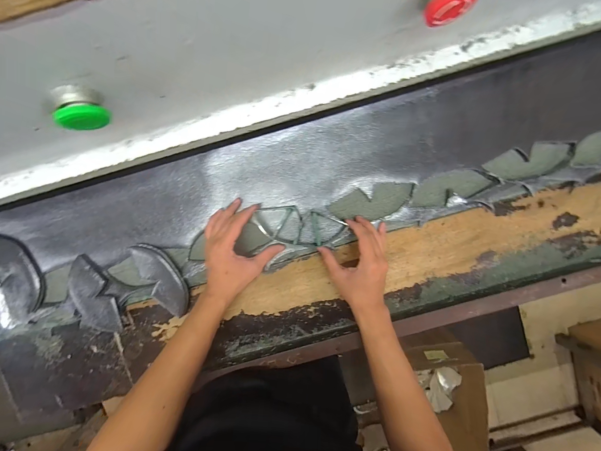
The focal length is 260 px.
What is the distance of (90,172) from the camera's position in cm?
35.0

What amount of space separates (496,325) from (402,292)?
132.1 cm

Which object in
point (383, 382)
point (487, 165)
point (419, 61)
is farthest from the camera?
point (487, 165)

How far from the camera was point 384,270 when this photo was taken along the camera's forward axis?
0.386 m

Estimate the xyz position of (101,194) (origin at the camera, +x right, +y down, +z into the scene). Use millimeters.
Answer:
(-341, -54, 448)

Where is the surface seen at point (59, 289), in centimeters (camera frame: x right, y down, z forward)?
(-42.4, 11.2, 46.0)

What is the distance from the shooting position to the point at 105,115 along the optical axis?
0.760ft

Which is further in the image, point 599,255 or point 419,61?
point 599,255

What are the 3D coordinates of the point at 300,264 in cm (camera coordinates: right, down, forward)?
(0.0, 7.0, 46.4)

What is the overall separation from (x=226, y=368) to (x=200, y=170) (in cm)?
33.6

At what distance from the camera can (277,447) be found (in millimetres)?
304

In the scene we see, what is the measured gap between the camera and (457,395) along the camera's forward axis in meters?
1.284

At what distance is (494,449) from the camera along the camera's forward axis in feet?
4.814

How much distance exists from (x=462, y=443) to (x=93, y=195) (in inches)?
69.28

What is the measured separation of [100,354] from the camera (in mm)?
501

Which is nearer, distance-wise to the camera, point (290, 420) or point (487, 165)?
point (290, 420)

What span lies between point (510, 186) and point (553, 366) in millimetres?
1809

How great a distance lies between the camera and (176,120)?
33.5cm

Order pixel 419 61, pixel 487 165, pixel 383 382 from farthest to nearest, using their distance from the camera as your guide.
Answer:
pixel 487 165 > pixel 383 382 > pixel 419 61

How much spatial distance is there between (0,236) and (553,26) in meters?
0.884

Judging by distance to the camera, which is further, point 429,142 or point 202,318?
point 429,142

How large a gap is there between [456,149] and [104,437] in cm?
62.2

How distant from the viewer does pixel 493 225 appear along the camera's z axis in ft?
1.484
